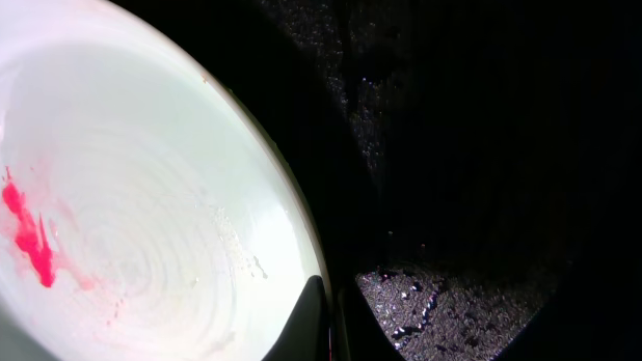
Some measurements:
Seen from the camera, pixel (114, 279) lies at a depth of 13.2 cm.
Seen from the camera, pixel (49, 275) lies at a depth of 14.3 cm.
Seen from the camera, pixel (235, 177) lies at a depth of 10.2 cm.
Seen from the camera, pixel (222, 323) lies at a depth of 12.4 cm.
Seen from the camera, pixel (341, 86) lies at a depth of 8.9 cm.
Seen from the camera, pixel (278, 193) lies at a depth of 9.8 cm.
